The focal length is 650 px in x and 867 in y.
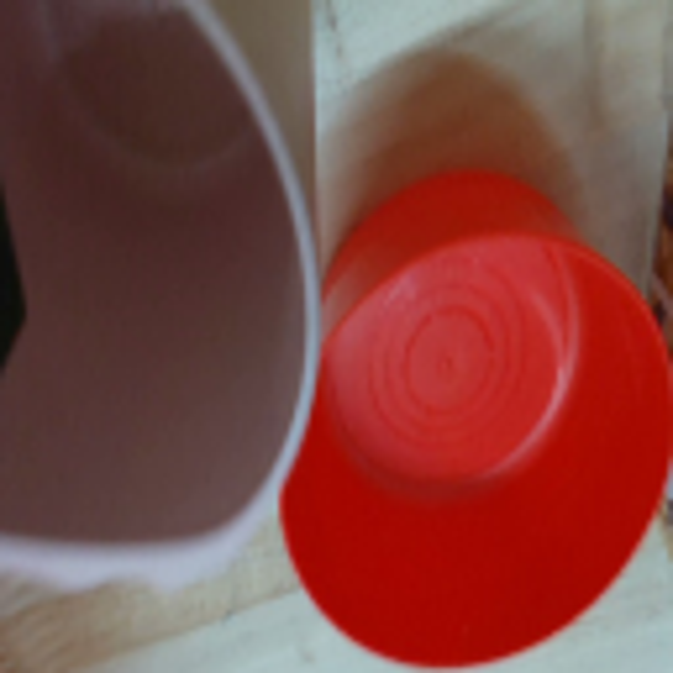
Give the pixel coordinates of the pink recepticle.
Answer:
(144,291)

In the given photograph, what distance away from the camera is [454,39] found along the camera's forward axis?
0.603ft

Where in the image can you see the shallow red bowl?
(475,396)

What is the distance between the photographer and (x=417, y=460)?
23.7 centimetres

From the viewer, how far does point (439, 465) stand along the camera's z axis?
238 mm

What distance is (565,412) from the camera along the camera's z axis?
0.741 ft
